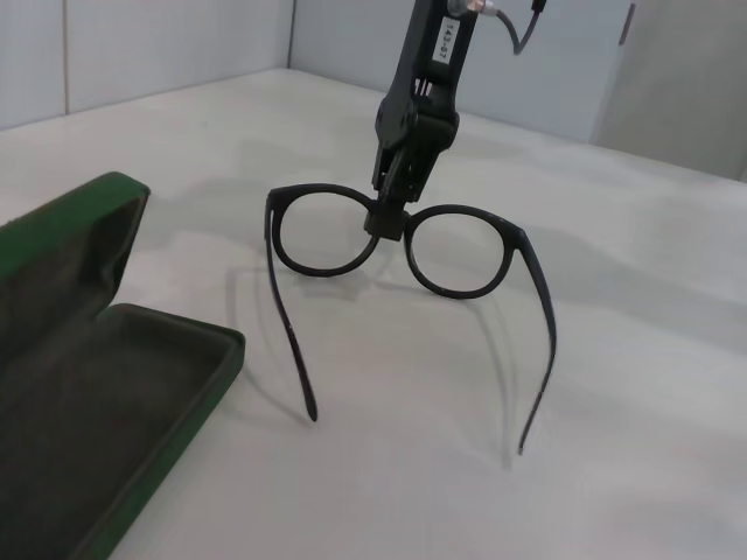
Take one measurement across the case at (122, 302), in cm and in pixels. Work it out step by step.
Real size ~ 13.4 cm
Opposite edges: (122, 175), (122, 537)
Size in the image = 537 - 175 = 362 px
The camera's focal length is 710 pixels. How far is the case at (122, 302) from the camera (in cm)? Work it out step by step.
Depth = focal length * real size / size in the image = 710 * 13.4 / 362 = 26.3 cm
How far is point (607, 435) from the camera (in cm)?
32.3
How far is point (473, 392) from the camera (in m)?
0.335
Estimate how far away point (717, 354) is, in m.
0.410
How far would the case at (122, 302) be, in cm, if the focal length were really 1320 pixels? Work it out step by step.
Depth = focal length * real size / size in the image = 1320 * 13.4 / 362 = 48.9 cm
